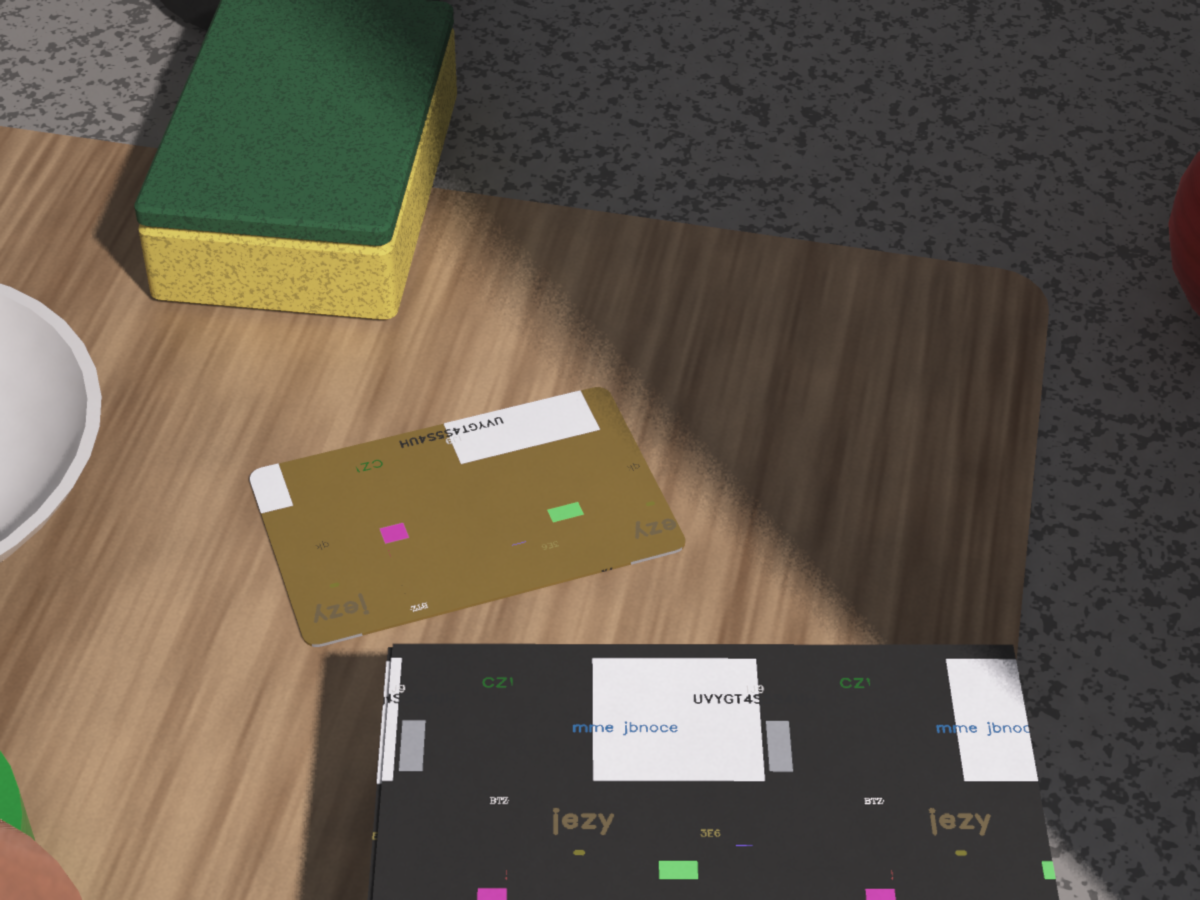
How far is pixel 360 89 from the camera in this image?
0.533 m

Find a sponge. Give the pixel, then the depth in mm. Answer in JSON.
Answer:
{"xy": [301, 156], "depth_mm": 514}

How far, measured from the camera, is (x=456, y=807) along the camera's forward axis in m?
0.385

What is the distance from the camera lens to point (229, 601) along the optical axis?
456 millimetres

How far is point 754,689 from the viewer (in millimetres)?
404

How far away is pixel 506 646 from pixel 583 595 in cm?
5.1

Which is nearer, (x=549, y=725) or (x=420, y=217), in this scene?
(x=549, y=725)

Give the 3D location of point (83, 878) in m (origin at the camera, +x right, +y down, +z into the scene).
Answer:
(-0.098, 0.082, 0.408)

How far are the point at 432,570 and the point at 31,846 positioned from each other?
19.5cm

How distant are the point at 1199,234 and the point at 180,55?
0.281 m

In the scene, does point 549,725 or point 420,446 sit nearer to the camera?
point 549,725

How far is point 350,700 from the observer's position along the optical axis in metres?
0.438

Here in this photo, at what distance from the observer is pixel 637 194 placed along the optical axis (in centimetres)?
55.5

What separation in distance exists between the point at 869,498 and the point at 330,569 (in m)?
0.121

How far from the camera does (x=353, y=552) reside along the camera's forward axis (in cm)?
46.5

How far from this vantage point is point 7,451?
48.0 centimetres

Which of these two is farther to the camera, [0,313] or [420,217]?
[420,217]

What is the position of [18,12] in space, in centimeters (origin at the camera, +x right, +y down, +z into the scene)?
(-16.5, -12.4, 60.8)
